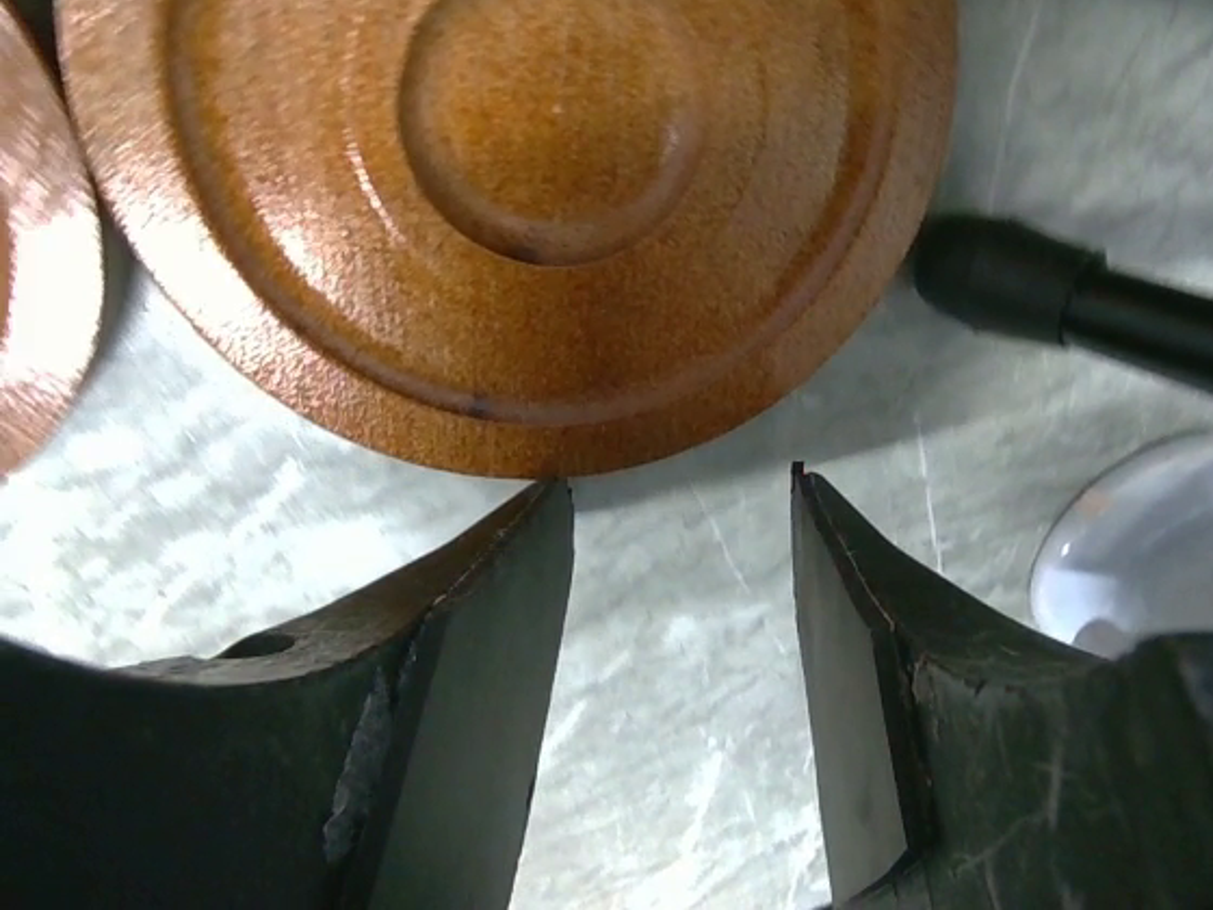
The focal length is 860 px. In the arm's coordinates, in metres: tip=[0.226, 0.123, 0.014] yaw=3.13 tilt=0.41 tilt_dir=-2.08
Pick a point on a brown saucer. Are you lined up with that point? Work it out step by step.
Brown saucer: pixel (527, 172)
Where the gripper would land: (673, 470)
Error right in the image ≈ -0.020 m
Error up in the image ≈ 0.058 m
Image right, in the arm's axes = (cos(yaw), sin(yaw)) = (cos(3.13), sin(3.13)) = (-1.000, 0.012)
Image up, in the arm's axes = (-sin(yaw), cos(yaw)) = (-0.012, -1.000)
Move = error right · image right + error up · image up = -0.020 · (-1.000, 0.012) + 0.058 · (-0.012, -1.000) = (0.019, -0.058) m
Target = tip + move = (0.226, 0.123) + (0.019, -0.058) = (0.245, 0.065) m
Distance to move = √(0.019² + (-0.058)²) = 0.061 m
Lined up (within 0.02 m)? 0.061 ≥ 0.02, so no
